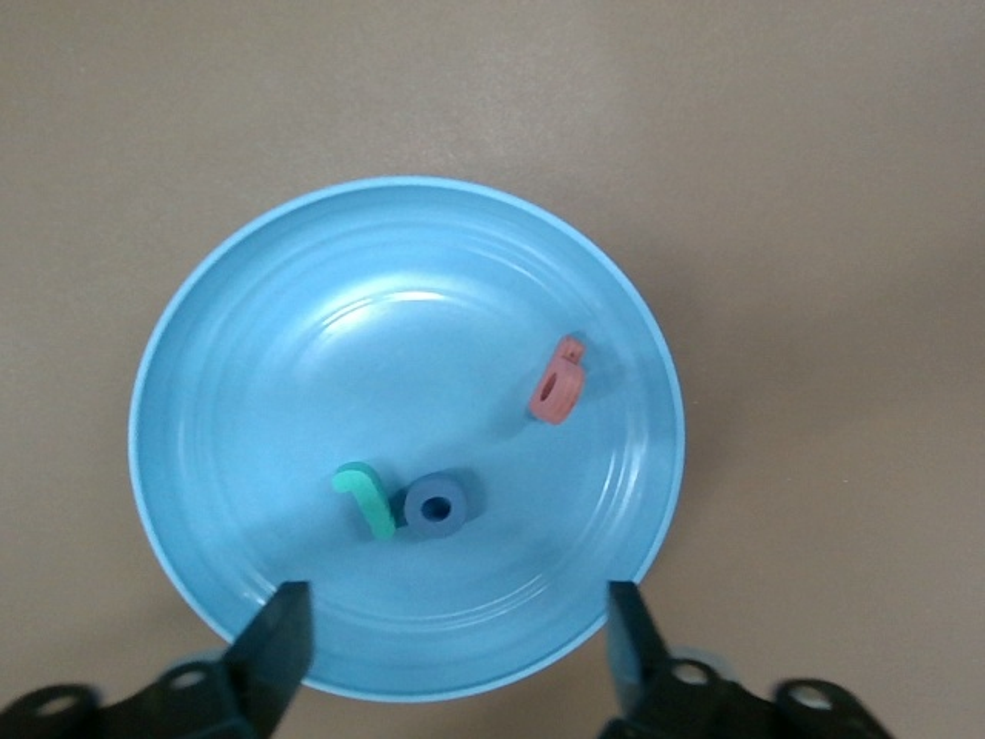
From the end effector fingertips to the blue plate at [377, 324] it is 4.2 inches.
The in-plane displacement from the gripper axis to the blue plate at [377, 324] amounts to 1.4 inches to the left and 3.0 inches up.
